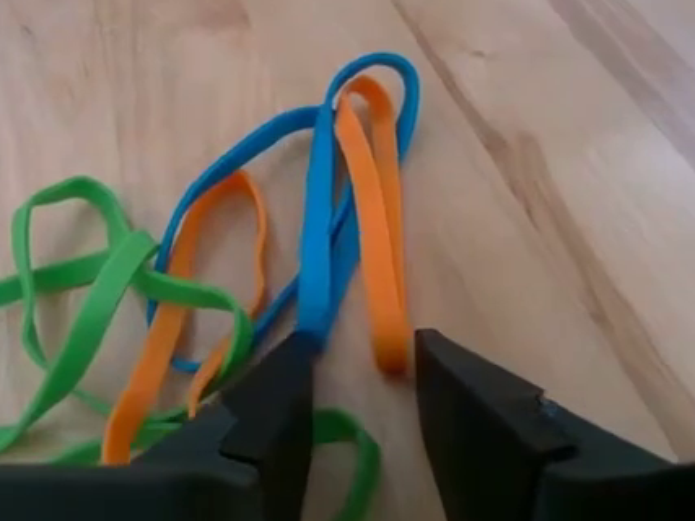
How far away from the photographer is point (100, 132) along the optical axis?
0.465 ft

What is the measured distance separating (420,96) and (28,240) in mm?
108

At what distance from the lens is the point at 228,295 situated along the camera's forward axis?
107mm

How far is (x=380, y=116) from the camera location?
0.14 m

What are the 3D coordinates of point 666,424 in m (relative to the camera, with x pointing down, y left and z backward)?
(0.032, -0.063, -0.106)

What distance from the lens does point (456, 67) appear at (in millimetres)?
158

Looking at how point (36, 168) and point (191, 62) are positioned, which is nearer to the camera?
point (36, 168)

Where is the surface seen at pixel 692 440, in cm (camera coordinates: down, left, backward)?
(3.5, -6.7, -10.5)

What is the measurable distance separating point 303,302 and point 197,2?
0.12 meters

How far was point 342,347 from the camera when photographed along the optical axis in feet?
0.37

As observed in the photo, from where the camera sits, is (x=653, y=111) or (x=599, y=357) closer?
(x=599, y=357)

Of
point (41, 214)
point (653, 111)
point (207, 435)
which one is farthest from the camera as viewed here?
point (653, 111)

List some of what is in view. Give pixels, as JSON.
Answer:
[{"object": "orange rubber band", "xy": [373, 218]}]

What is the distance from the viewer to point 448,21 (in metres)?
0.17

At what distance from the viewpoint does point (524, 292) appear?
0.12 m

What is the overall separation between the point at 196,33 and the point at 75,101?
43 millimetres

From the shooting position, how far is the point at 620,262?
0.410 ft

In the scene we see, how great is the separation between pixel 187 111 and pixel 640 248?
0.12m
